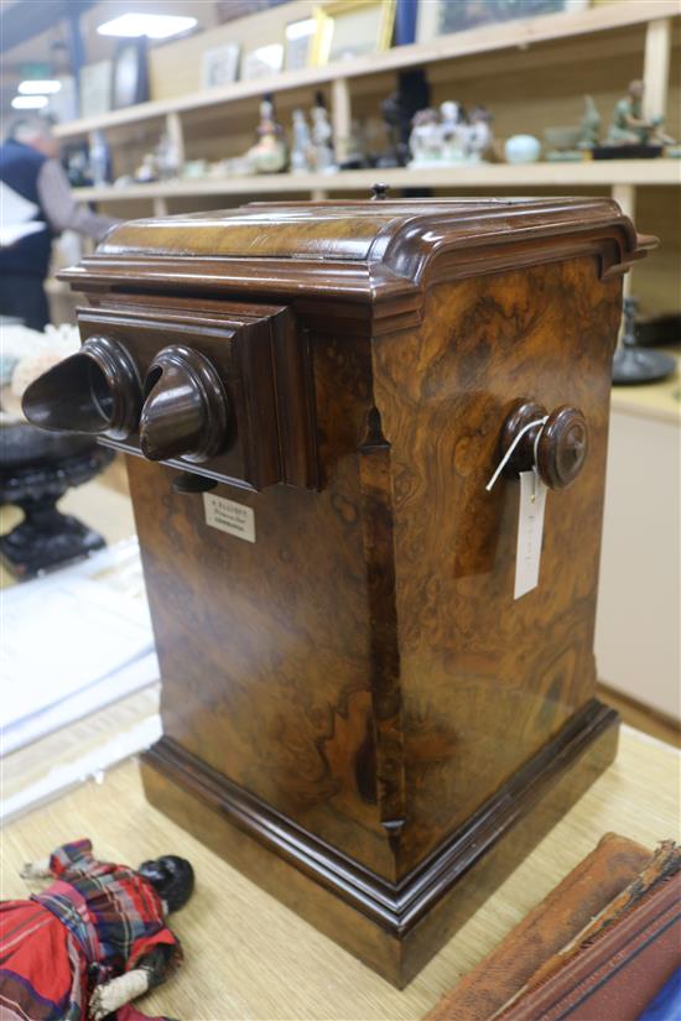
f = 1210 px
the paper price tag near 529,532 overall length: 7 cm
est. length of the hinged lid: 30 cm
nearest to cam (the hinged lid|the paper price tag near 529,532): the hinged lid
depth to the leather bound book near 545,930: 66 cm
